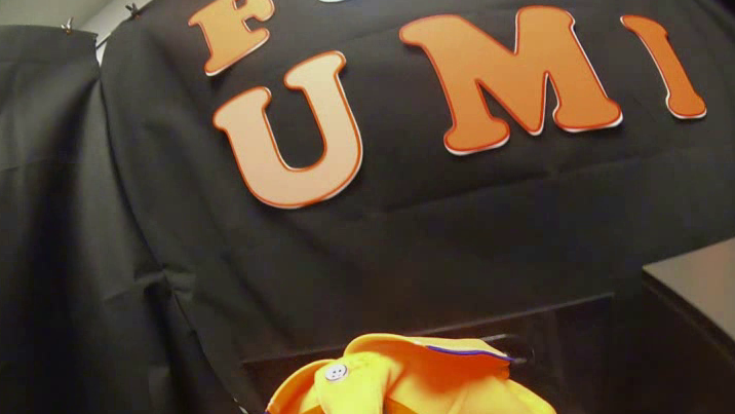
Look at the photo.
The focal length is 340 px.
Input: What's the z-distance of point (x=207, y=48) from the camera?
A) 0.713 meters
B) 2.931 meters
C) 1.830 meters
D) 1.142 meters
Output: A) 0.713 meters
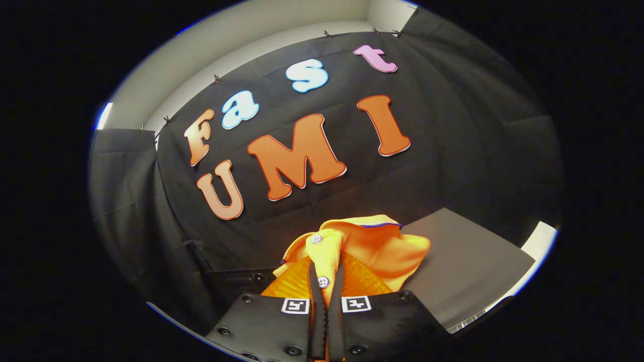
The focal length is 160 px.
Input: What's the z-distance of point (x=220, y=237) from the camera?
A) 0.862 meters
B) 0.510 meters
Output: A) 0.862 meters
